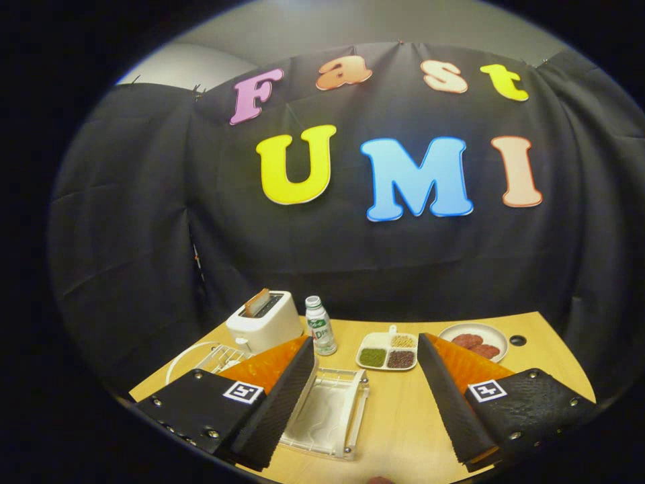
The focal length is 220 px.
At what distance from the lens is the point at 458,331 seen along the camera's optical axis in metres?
0.482

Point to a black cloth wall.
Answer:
(371,255)

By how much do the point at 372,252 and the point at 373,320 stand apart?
30.0 cm

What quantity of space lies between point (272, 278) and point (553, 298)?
1.146 meters

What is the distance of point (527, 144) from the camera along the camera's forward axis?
44.0 centimetres

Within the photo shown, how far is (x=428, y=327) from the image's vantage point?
563mm

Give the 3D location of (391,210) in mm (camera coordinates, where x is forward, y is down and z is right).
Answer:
(660, -117, 212)

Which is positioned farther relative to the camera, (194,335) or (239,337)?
(194,335)

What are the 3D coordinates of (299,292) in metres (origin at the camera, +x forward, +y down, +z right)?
(0.814, 0.214, -0.090)

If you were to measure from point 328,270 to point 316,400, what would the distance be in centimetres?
49.2

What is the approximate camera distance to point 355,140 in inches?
25.57

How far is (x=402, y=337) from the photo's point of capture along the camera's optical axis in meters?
0.523

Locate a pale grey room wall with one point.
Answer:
(337, 27)

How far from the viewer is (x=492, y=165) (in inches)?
20.49

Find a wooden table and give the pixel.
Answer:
[404, 430]

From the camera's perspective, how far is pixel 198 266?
35.73 inches

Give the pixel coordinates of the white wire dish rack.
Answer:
(220, 356)

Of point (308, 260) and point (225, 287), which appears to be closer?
point (308, 260)

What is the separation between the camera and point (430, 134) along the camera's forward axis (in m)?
0.572

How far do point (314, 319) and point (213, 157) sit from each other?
0.842 meters

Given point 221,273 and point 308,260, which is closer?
point 308,260
